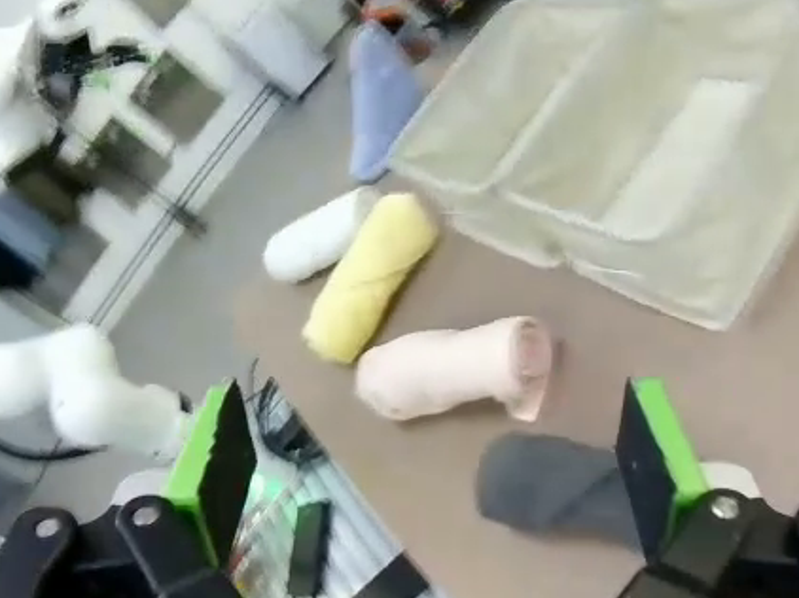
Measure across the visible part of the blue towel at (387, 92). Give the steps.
Real span: about 20.6 cm
Opposite edges: (387, 31), (387, 159)
Span in pixels = 159 - 31 = 128 px
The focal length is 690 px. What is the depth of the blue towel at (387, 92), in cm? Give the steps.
Distance from the camera = focal length * real span / span in pixels = 690 * 20.6 / 128 = 111.0 cm
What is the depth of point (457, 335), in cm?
66.1
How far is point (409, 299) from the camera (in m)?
0.873
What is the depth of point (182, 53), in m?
4.186
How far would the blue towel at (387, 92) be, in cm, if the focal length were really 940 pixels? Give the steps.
Distance from the camera = focal length * real span / span in pixels = 940 * 20.6 / 128 = 151.3 cm
